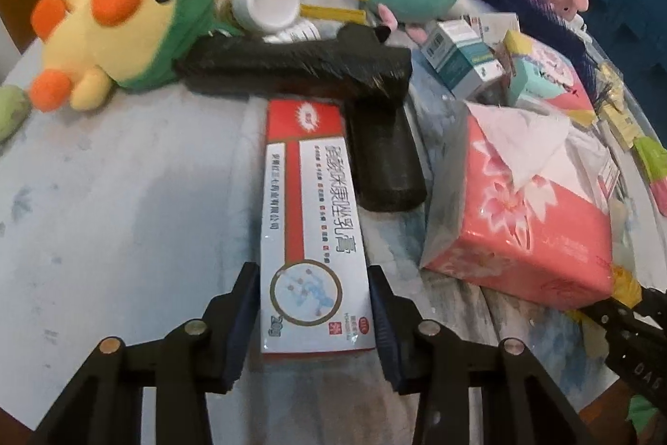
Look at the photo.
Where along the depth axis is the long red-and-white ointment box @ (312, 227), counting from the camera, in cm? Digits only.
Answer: 12.3
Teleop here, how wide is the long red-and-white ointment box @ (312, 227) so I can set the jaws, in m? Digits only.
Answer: 0.042
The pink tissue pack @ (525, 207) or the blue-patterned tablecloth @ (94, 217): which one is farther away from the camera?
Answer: blue-patterned tablecloth
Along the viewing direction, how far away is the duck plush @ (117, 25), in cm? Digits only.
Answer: 14.2
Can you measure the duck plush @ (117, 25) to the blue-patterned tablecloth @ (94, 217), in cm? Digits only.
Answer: 12.9
